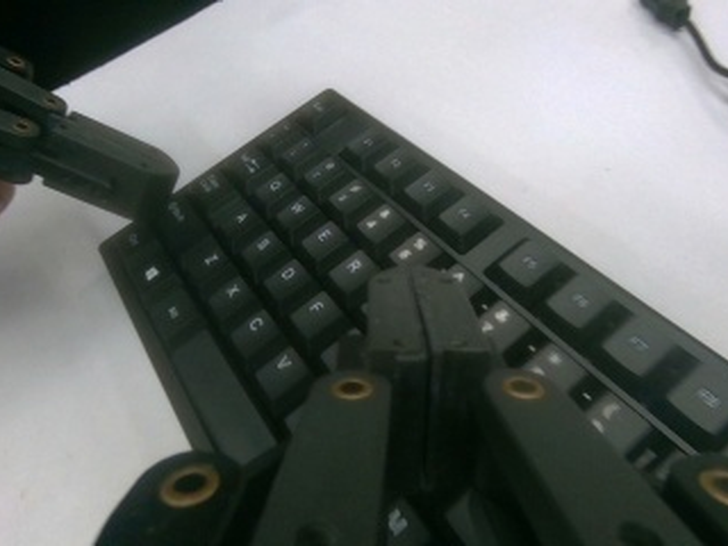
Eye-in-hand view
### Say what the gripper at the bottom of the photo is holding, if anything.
Nothing; its jaws look closed and empty.

### Which has the larger depth value, the spot at pixel (683,278) or the spot at pixel (629,103)?
spot at pixel (629,103)

### the spot at pixel (46,224) vs the spot at pixel (210,251), which is further away
spot at pixel (46,224)

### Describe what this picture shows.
A closed dark gripper is over a black keyboard on a white surface, with another dark gripper-like tool reaching in from the left and part of a black cable at the top right.

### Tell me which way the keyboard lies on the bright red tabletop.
The surface is white, not red; the keyboard lies diagonally.

### Compared with the keys at (328,235), is the spot at pixel (533,469) farther from the camera? Answer yes or no.
No.

### Is the spot at pixel (58,201) nearer to the point the photo was taken from than the spot at pixel (114,447)? Answer yes or no.
No.

